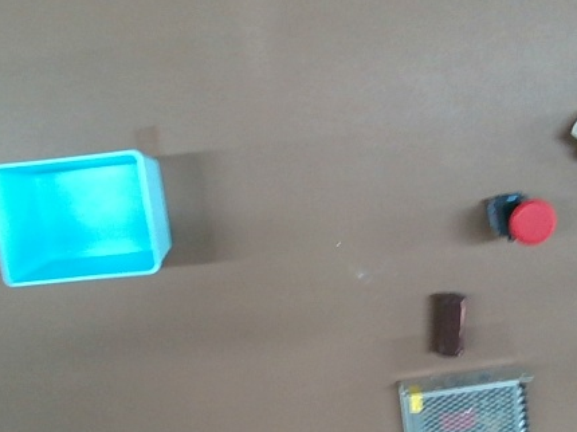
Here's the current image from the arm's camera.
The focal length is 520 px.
[request] Would shoving the red button at pixel (532, 220) leftward bring it closer to the middle of the picture? Answer in JSON.
[reply] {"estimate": "yes"}
[request] After a pan to centre the red button at pixel (532, 220) that goes twice as far as needed, on which side of centre does the red button at pixel (532, 220) end up, right or left? Answer in JSON.
[reply] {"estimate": "left"}
